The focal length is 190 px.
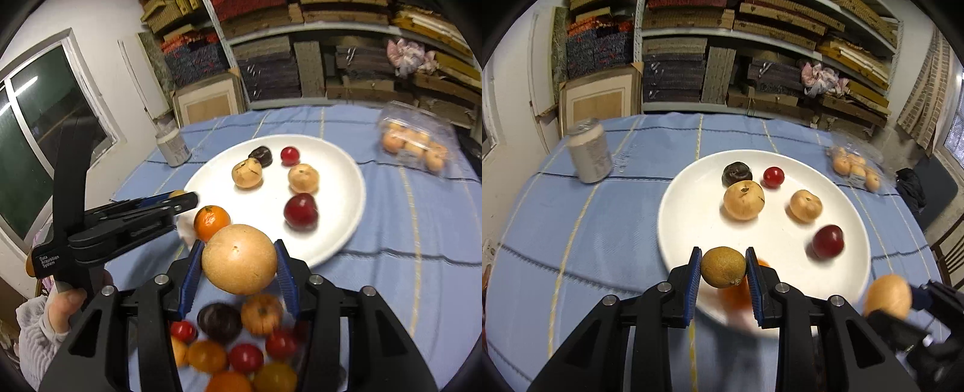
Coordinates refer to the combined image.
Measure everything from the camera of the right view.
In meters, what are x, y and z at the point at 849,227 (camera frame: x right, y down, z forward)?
(0.175, 0.031, 0.214)

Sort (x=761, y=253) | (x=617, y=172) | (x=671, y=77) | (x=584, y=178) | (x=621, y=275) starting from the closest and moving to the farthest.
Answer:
1. (x=621, y=275)
2. (x=761, y=253)
3. (x=584, y=178)
4. (x=617, y=172)
5. (x=671, y=77)

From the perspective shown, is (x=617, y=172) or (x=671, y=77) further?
(x=671, y=77)

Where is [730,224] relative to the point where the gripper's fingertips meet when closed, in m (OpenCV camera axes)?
(0.008, -0.013, 0.087)

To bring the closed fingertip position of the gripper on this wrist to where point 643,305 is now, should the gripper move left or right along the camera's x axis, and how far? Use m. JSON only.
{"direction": "left", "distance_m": 0.034}

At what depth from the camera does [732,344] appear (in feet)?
0.44

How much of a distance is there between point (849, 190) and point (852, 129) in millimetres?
1206

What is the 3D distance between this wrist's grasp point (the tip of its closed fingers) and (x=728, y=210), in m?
0.08

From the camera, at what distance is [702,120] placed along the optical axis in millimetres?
408

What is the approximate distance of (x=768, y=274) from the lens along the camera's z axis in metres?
0.09

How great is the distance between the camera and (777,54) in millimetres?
861

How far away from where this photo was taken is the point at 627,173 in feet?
0.87

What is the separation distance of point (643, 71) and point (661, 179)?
1.06m

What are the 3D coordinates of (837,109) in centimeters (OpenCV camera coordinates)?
(77.2, -65.3, 96.5)

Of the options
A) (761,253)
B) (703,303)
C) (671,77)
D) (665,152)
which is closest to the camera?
(703,303)

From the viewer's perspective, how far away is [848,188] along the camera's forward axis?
0.32 metres

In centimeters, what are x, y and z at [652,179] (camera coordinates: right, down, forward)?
(-10.6, -3.9, 26.2)

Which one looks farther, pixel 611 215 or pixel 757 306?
pixel 611 215

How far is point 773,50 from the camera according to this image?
0.85m

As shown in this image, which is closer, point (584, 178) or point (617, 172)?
point (584, 178)

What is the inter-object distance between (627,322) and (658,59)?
4.114 ft

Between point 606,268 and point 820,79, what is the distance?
1.33 meters

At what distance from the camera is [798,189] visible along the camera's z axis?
27.0 centimetres

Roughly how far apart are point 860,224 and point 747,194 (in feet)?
0.55

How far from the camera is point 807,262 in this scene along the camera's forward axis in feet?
0.63

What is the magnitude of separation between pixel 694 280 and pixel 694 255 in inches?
0.78

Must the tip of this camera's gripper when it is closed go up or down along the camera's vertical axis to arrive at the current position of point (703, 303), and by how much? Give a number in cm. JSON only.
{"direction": "down", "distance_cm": 3.9}
